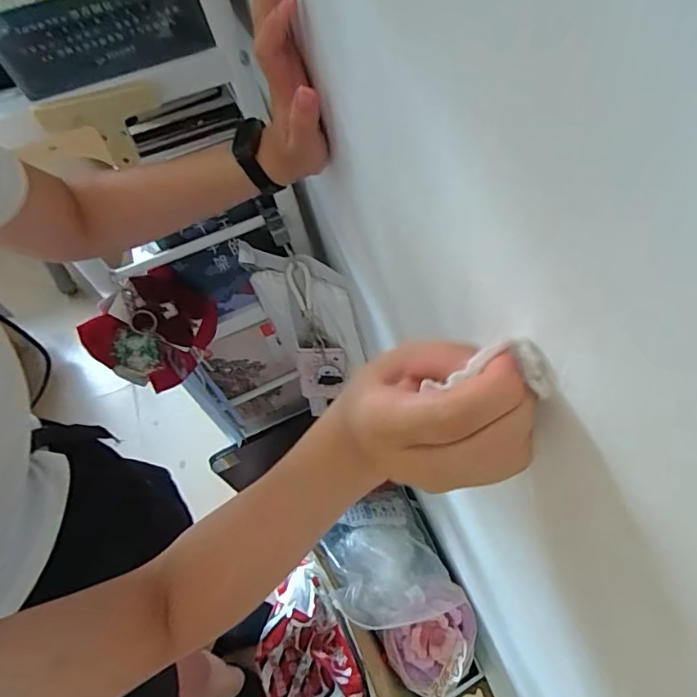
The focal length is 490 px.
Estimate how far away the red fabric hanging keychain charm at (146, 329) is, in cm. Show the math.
Edge pixels: (114, 373), (198, 289)
Real span ~ 15.3 cm
Span in the image = sqrt((198 - 114)**2 + (373 - 289)**2) = 119 px
Depth = focal length * real span / span in the image = 490 * 15.3 / 119 = 63.0 cm
